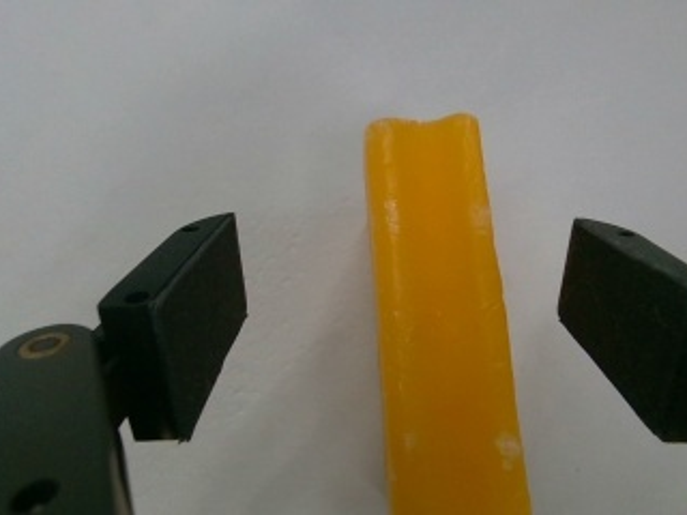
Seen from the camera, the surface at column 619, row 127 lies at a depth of 0.184 meters.
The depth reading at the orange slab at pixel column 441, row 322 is 0.103 meters.
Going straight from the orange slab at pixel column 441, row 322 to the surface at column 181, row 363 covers 0.055 meters.
